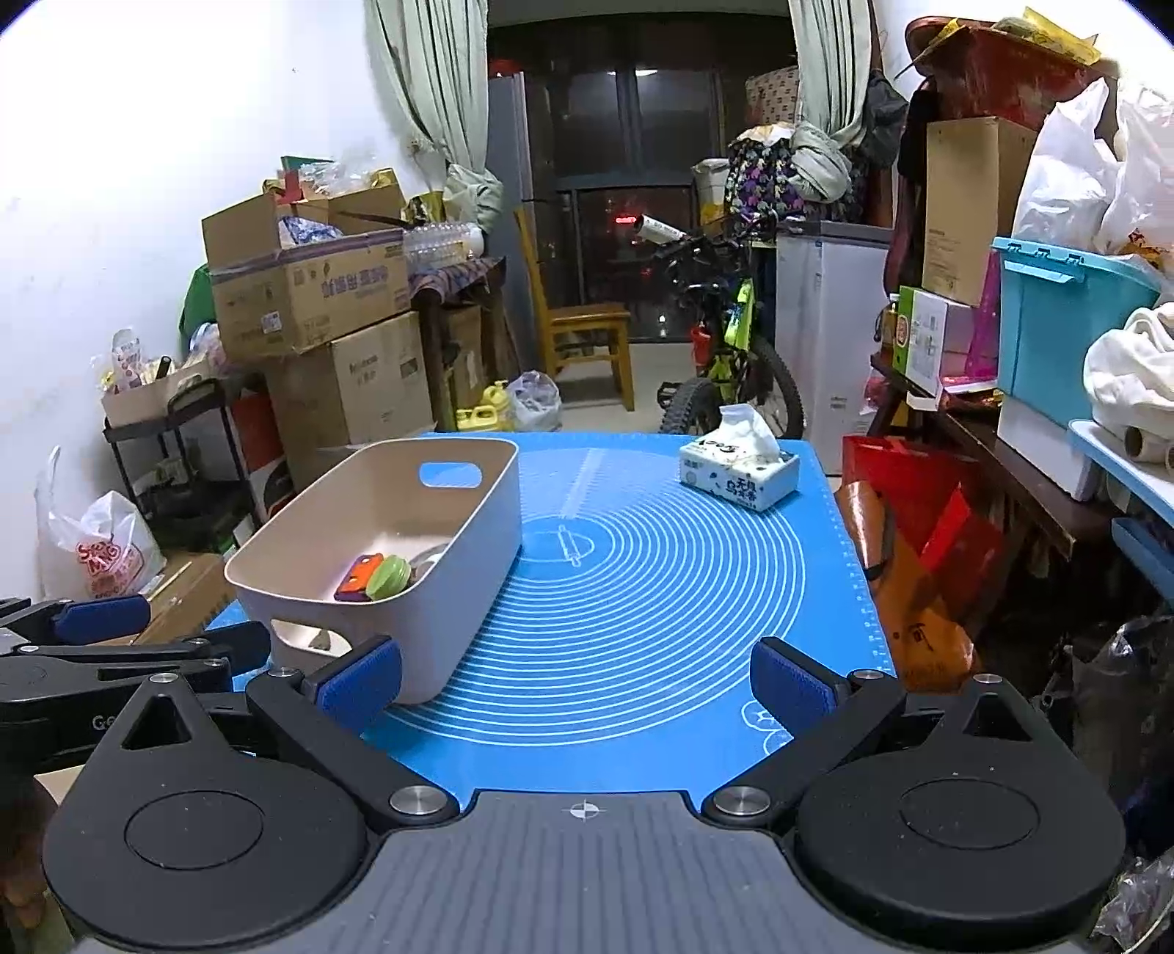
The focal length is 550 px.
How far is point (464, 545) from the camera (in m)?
0.43
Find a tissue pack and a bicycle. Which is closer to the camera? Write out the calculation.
Tissue pack: at (719, 468), depth ≈ 67.3 cm
Bicycle: at (739, 365), depth ≈ 125.7 cm
Compare the depths: 67.3 < 125.7
Closer: tissue pack
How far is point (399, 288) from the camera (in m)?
1.33
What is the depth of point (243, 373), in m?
1.18
